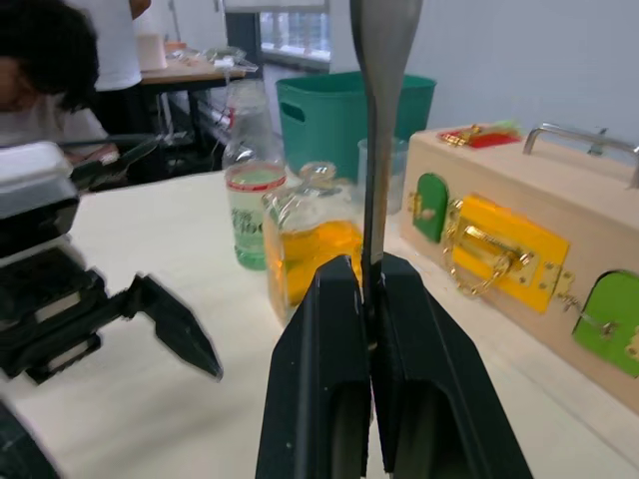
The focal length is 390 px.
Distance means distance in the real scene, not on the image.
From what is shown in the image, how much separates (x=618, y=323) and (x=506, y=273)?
9.2 cm

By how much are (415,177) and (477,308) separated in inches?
6.16

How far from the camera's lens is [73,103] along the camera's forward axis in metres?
0.83

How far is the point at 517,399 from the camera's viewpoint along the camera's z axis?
288 mm

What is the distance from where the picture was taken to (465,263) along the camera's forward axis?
1.260 feet

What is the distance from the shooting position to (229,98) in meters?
0.36

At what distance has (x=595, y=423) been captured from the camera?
0.887 ft

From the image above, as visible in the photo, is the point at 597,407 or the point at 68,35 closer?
the point at 597,407

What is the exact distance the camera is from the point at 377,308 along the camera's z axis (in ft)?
0.24

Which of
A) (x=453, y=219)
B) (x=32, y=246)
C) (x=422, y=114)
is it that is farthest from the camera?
(x=422, y=114)

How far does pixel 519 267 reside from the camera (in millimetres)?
335

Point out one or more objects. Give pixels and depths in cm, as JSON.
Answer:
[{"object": "person", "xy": [60, 60], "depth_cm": 78.3}]

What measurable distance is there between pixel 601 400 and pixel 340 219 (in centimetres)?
23.8

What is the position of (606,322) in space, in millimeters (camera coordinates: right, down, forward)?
(210, 64, 280)

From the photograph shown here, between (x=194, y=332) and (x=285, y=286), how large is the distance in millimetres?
119

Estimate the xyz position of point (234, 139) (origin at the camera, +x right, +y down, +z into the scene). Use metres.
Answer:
(-0.081, -0.092, 0.373)

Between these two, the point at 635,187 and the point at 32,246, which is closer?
the point at 32,246

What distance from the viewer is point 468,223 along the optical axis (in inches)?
14.66
